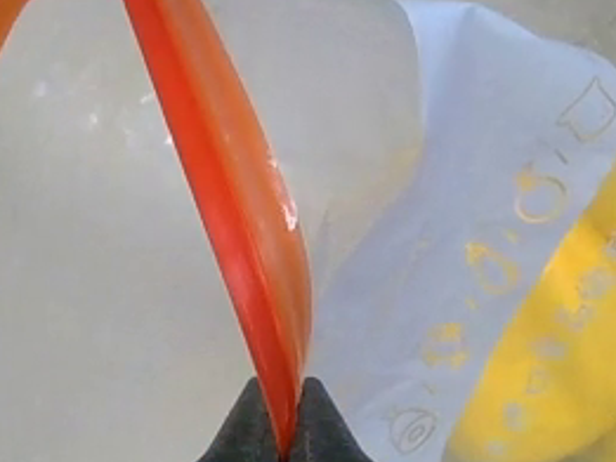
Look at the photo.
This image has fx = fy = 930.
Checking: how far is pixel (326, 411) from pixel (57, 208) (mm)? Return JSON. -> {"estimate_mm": 308}
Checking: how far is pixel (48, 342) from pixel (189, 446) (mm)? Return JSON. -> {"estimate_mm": 82}
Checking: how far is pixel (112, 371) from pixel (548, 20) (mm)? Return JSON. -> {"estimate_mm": 225}
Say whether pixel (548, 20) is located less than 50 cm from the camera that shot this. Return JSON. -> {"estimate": true}
